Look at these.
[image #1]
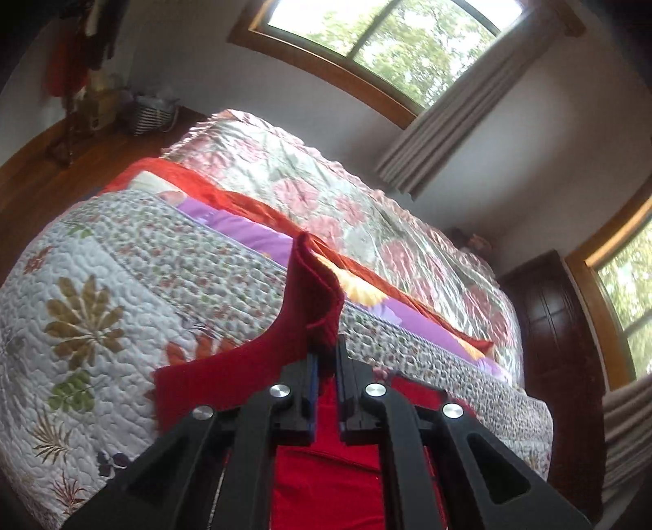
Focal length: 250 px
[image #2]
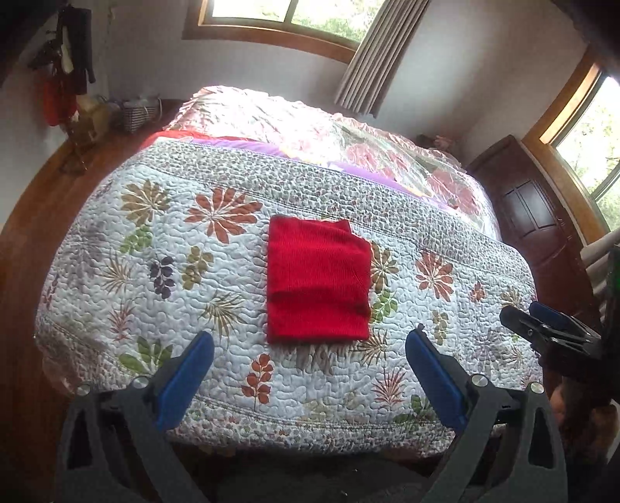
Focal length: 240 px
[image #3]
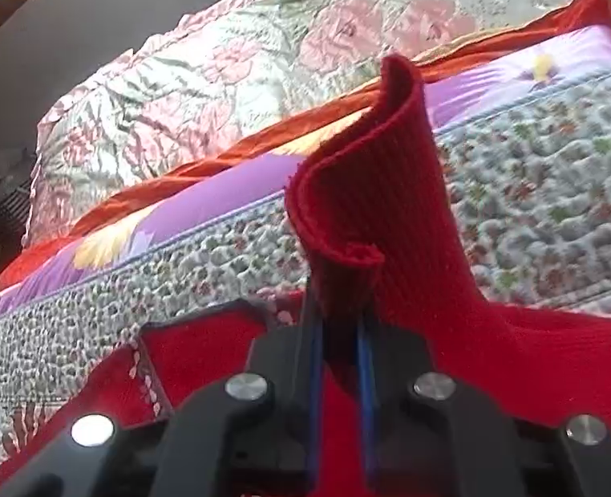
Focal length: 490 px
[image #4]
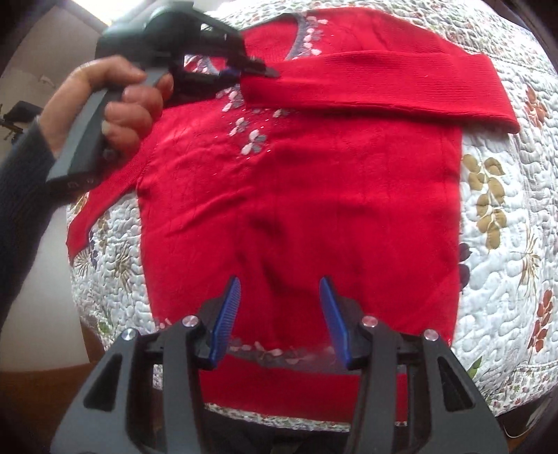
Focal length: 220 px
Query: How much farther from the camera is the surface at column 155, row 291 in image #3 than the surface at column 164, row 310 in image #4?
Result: 9.8 inches
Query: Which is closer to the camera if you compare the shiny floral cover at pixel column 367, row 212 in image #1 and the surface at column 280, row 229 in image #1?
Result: The surface at column 280, row 229 in image #1
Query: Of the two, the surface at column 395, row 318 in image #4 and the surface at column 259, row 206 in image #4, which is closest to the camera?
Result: The surface at column 395, row 318 in image #4
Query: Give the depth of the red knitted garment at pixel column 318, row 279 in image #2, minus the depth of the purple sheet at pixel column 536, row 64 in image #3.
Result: 5.9 inches
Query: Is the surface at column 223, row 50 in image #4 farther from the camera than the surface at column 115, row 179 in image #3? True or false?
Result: False
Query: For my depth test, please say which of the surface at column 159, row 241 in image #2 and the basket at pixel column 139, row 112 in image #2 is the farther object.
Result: The basket at pixel column 139, row 112 in image #2
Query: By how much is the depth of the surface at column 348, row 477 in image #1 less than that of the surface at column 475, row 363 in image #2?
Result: 10.0 inches
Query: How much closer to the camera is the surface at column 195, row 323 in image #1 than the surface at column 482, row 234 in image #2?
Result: 16.1 inches
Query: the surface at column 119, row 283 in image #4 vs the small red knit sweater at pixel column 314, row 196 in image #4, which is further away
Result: The surface at column 119, row 283 in image #4
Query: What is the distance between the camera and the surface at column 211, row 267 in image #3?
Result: 18.6 inches
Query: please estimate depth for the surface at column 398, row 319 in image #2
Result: 20.7 inches
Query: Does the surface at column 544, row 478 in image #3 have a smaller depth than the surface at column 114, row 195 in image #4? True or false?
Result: True
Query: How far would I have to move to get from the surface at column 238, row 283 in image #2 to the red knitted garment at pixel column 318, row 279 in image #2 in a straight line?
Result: 6.6 inches
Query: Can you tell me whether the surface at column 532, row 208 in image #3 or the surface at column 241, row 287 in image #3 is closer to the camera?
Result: The surface at column 532, row 208 in image #3
